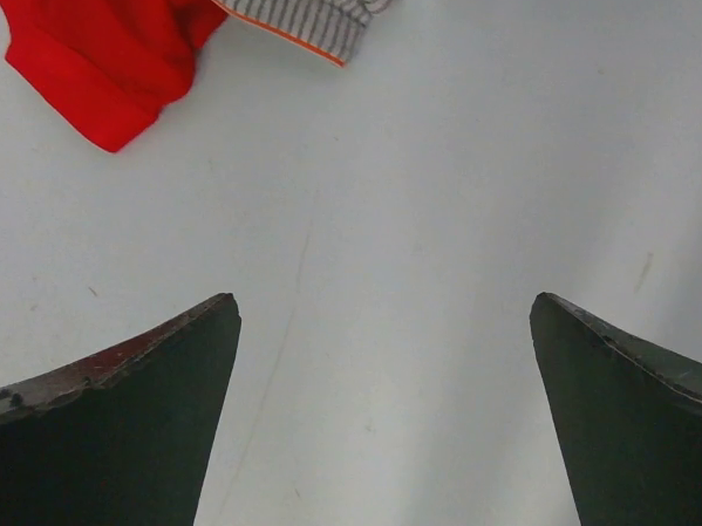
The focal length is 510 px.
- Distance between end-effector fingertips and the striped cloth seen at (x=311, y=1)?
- 19.6 cm
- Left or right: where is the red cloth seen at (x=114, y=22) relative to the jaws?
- left
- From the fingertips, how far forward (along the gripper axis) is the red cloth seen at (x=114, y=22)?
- 17.1 cm
